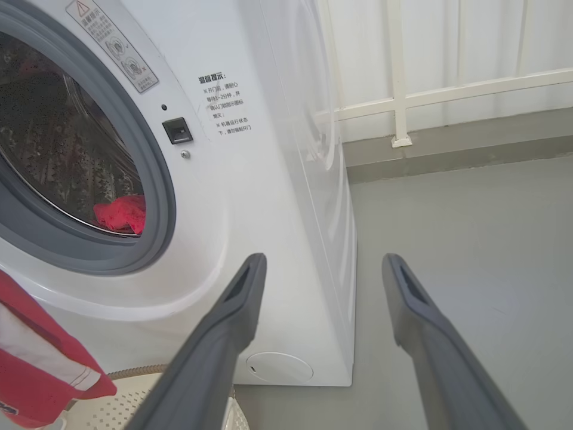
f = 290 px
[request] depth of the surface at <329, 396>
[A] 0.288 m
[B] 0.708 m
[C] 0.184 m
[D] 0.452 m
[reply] D
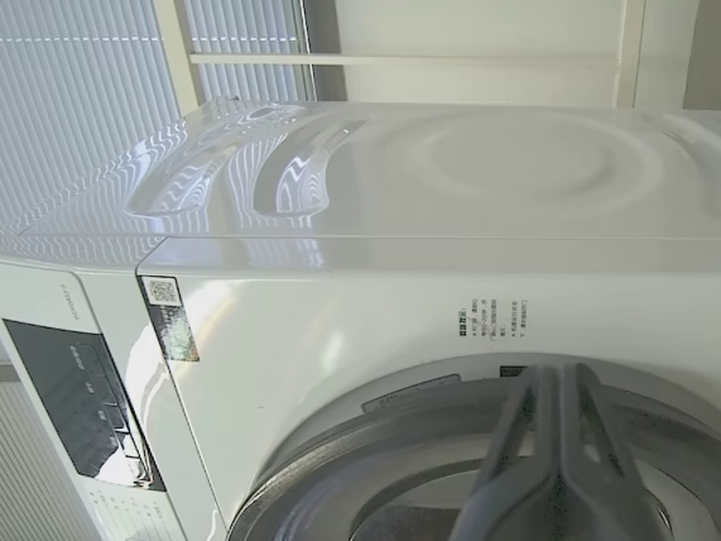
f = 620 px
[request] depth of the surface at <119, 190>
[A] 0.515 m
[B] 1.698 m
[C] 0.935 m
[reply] A
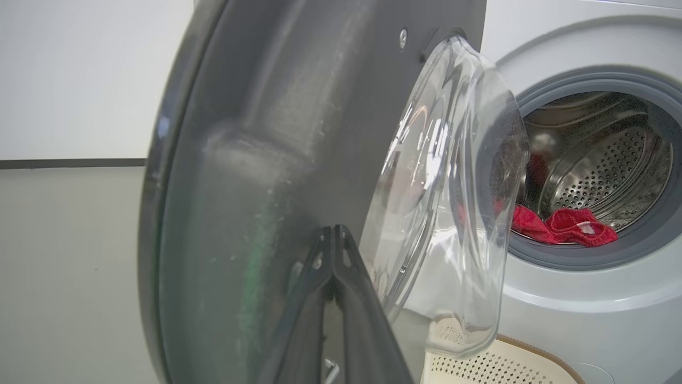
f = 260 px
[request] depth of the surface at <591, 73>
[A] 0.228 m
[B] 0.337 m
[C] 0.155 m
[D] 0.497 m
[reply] B
